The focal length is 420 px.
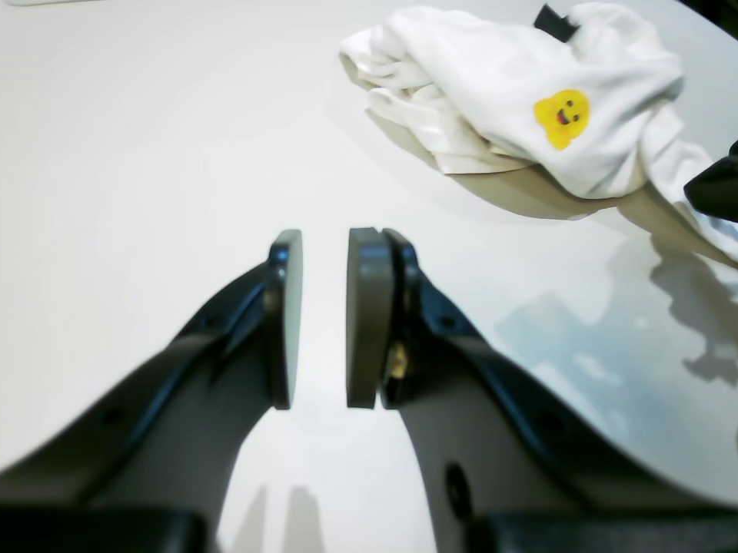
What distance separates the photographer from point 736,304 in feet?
0.972

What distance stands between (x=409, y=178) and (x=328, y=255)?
9.6cm

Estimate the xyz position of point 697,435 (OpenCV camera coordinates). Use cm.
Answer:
(18.1, 8.8, 23.9)

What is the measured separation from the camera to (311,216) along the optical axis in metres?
0.287

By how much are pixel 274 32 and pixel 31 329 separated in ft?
1.132

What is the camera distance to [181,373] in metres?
0.067

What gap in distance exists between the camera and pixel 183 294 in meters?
0.241

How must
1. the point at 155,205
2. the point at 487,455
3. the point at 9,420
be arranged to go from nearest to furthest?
the point at 487,455, the point at 9,420, the point at 155,205

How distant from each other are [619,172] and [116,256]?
1.150 ft

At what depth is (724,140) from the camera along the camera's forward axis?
380mm

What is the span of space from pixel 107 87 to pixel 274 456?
0.321m

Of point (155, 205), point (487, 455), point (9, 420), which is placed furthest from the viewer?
point (155, 205)

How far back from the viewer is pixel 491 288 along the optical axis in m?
0.273

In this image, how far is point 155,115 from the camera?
31.7 cm

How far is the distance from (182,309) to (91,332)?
0.049m

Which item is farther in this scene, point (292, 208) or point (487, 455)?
point (292, 208)

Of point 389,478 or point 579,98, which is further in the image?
point 579,98

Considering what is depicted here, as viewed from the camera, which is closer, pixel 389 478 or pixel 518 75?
pixel 389 478

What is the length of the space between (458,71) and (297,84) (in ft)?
0.484

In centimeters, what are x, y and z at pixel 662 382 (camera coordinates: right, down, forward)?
(17.1, 6.2, 25.3)

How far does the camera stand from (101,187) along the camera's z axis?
273 millimetres

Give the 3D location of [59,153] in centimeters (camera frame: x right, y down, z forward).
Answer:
(-22.0, -8.8, 28.2)

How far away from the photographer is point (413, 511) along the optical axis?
0.200m
